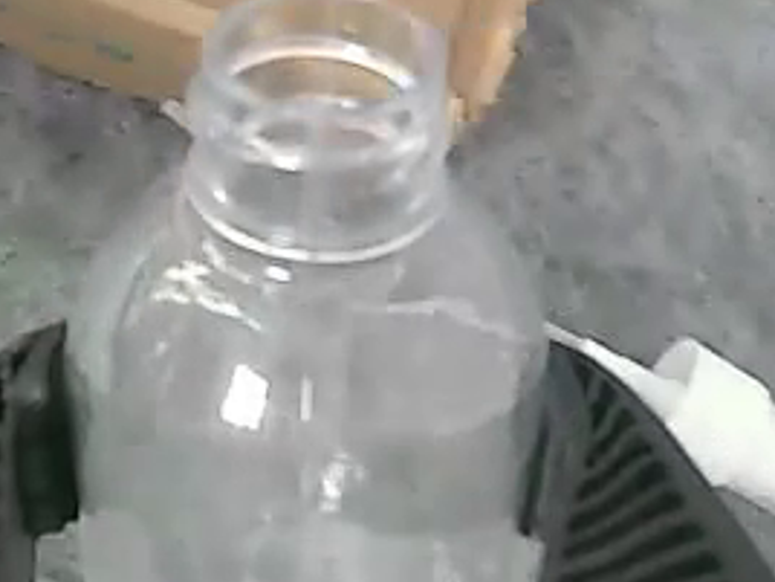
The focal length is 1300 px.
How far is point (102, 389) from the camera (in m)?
0.121
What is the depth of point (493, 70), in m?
0.214
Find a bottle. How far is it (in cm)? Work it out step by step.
Position in the image: (310, 348)
Opposite edges: (82, 425), (533, 425)
Size in pixels = 533 - 82 = 451 px
Real size ≈ 4.2 cm
Distance from the camera = focal length · real size / size in pixels = 1300 · 4.2 / 451 = 12.1 cm
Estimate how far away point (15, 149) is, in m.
0.262
